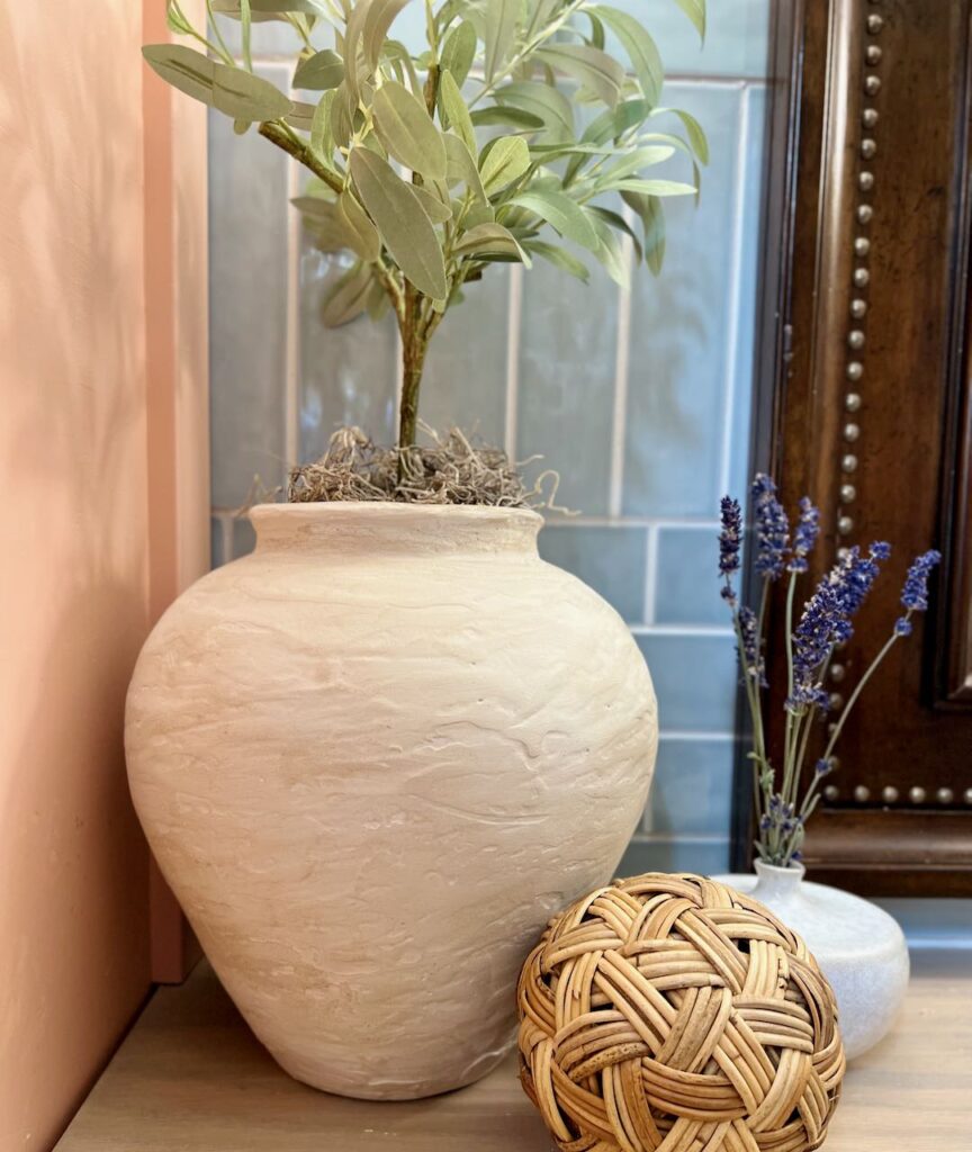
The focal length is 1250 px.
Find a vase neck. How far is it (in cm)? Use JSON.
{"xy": [395, 529], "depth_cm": 60.3}
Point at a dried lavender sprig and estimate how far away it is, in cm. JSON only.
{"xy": [729, 543], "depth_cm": 69.0}
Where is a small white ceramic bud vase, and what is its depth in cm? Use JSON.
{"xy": [839, 946], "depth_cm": 65.6}
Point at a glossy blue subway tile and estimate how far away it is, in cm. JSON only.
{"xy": [689, 331], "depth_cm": 82.5}
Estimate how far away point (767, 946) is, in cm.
56.3
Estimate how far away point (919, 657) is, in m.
0.795
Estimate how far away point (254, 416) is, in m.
0.818
